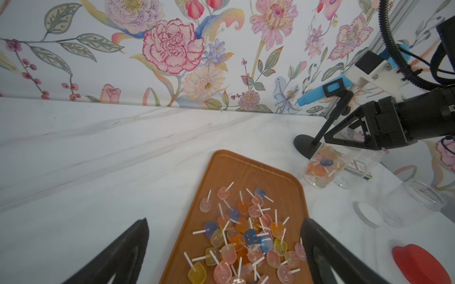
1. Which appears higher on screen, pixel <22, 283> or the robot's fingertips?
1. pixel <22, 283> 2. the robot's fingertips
2
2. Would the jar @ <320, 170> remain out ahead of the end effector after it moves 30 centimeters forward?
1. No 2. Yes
1
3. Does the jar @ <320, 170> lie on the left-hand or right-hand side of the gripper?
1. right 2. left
1
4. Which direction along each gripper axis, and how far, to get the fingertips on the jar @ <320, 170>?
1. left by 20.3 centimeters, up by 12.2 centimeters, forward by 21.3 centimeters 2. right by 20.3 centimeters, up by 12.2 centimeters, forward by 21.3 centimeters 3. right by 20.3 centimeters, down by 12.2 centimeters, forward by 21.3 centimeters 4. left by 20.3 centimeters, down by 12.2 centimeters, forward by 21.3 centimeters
3
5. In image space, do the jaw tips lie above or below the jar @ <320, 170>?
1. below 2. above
1
